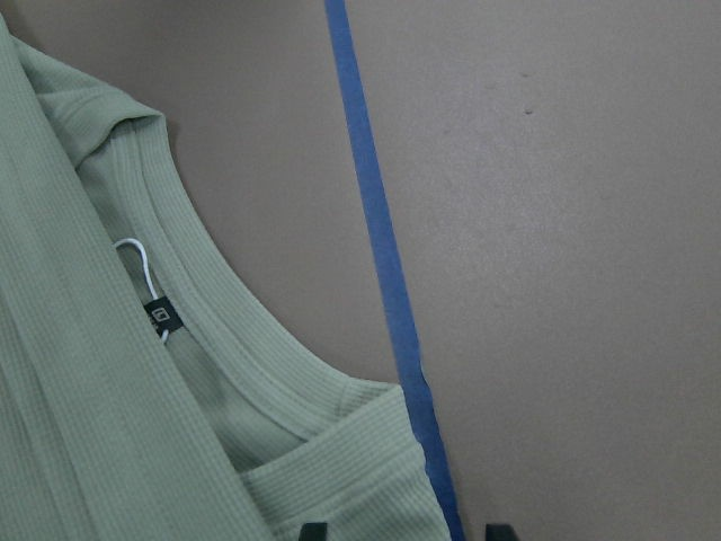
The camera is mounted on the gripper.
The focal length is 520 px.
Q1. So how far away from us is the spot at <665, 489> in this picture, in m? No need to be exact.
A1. 0.17m

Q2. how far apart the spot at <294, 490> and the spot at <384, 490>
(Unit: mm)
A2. 30mm

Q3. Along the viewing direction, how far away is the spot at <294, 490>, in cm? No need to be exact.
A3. 17cm

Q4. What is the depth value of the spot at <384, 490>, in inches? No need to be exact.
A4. 7in

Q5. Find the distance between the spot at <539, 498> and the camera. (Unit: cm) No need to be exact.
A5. 17cm

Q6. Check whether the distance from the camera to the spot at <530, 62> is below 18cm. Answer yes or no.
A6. No

